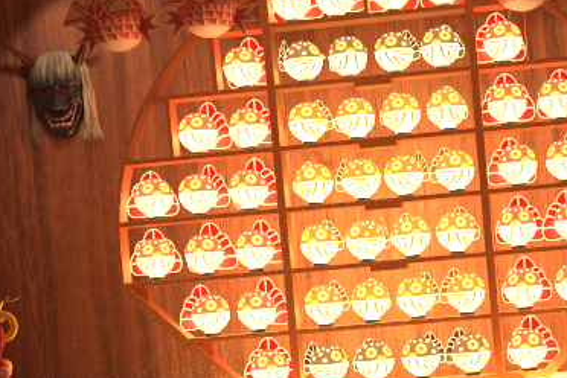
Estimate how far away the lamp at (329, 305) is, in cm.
489.5
